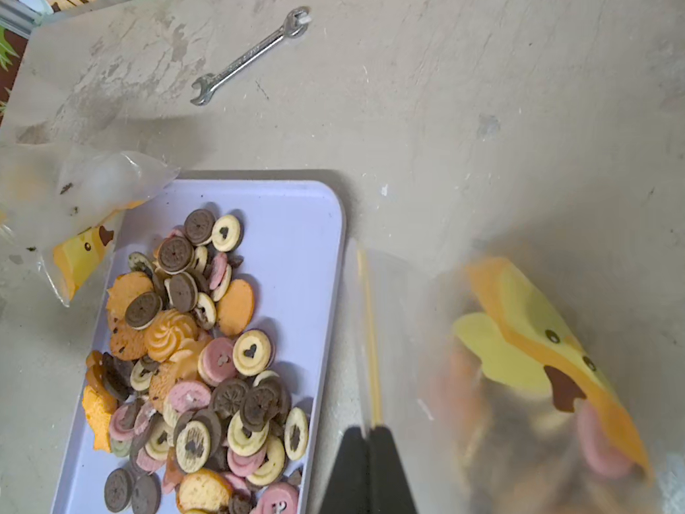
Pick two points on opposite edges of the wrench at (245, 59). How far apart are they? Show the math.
Physical size ≈ 13.6 cm
Edge pixels: (199, 93), (308, 14)
Size in the image = √((308 - 199)² + (93 - 14)²) = 135 px
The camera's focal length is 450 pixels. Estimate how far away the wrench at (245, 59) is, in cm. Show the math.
Distance from the camera = focal length · physical size / size in the image = 450 · 13.6 / 135 = 45.3 cm
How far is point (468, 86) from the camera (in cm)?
32.1
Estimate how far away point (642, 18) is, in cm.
27.5
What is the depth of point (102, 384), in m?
0.39
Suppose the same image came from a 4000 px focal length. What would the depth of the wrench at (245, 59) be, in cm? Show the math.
Distance from the camera = focal length · physical size / size in the image = 4000 · 13.6 / 135 = 403.0 cm
